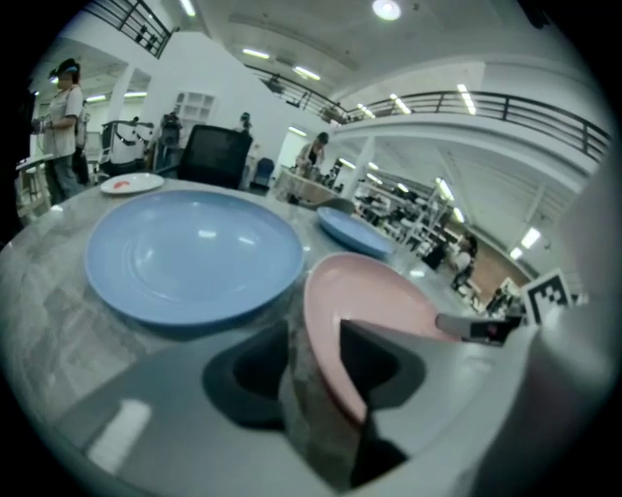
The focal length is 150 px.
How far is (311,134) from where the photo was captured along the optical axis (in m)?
4.423

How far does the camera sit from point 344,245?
0.343m

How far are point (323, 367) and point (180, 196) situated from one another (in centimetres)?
28.9

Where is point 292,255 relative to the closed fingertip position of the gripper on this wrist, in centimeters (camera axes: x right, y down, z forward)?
(-3.3, -4.5, 7.2)

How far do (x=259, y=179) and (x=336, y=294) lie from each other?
3.840 metres

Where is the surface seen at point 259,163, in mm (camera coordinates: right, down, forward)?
(-1277, -2057, 3101)

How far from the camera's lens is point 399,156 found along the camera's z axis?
11.338ft

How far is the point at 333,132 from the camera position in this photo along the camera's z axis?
4343 millimetres

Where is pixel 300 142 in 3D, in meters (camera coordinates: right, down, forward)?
(-0.428, -3.969, 4.699)

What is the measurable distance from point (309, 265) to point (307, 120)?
5.629 metres

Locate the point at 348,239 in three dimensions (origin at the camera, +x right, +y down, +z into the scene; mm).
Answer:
(80, -22, 318)

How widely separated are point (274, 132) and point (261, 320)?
13.523 feet

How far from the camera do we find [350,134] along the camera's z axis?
3514mm

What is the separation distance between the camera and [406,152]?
2894 millimetres

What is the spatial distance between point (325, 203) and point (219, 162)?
0.814 metres

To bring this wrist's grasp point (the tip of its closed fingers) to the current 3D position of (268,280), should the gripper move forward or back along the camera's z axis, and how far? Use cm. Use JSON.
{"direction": "forward", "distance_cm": 3.3}

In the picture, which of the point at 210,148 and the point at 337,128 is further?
the point at 337,128

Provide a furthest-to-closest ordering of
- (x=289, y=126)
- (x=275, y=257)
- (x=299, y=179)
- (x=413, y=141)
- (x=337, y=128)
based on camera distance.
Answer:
(x=337, y=128)
(x=289, y=126)
(x=413, y=141)
(x=299, y=179)
(x=275, y=257)

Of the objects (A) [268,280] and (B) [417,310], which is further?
(B) [417,310]

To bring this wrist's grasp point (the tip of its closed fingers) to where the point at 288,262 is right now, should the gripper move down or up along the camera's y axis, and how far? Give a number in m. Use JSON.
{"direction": "up", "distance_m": 0.037}

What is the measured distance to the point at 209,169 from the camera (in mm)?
829

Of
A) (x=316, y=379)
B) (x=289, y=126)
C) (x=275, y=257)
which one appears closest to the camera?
(x=316, y=379)

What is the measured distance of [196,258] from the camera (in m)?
0.133

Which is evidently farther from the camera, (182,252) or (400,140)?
(400,140)

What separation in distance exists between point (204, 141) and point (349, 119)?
223.76 inches

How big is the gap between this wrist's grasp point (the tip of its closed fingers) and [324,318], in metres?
0.028

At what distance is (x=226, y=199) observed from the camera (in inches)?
9.29
